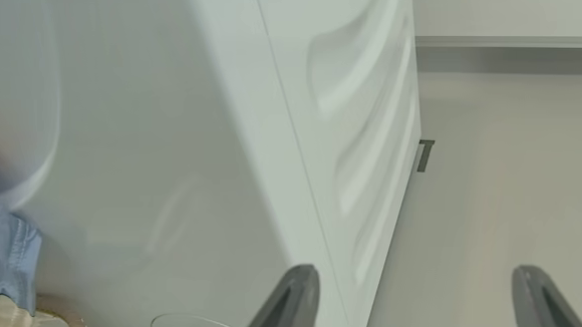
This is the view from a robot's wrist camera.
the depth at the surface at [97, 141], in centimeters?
The camera is 30.2 cm from the surface at [97, 141].
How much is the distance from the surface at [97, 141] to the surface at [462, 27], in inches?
They're about 26.9 in apart.
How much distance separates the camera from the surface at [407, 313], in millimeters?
That's 512 mm.
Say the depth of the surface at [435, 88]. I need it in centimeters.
About 86.7 cm.
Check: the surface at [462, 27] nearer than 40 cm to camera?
No
